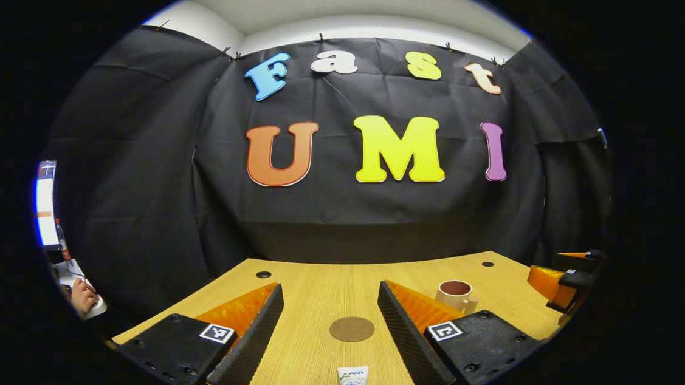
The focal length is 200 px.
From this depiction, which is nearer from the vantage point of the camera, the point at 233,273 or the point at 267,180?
the point at 233,273

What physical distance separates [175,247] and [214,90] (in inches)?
32.10

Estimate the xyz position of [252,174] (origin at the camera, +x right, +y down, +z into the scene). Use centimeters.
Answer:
(-32.6, -7.9, 65.2)

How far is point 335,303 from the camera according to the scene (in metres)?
0.39

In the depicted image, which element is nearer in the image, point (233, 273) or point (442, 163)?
point (233, 273)

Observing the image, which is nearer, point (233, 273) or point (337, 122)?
point (233, 273)

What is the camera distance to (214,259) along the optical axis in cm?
60.3

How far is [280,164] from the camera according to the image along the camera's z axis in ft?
2.18

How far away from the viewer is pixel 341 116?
69.4 cm

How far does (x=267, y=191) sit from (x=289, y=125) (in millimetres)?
298

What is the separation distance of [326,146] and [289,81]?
413 mm

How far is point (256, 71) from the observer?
27.85 inches

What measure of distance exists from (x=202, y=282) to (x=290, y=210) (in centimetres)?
51.2

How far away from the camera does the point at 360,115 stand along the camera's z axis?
0.69 metres

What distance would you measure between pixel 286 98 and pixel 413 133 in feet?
1.75

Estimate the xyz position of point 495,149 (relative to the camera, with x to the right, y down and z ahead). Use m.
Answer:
(0.668, -0.227, 0.638)

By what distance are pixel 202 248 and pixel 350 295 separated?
1.999 ft

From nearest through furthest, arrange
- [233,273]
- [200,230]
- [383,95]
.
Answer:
[233,273]
[200,230]
[383,95]

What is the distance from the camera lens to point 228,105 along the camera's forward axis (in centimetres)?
66.7

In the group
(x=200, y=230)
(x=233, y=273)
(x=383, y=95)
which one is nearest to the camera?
(x=233, y=273)

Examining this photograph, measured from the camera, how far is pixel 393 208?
65.8 centimetres

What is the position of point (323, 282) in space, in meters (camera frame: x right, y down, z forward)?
(-0.053, 0.295, 0.507)

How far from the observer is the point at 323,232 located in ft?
2.13
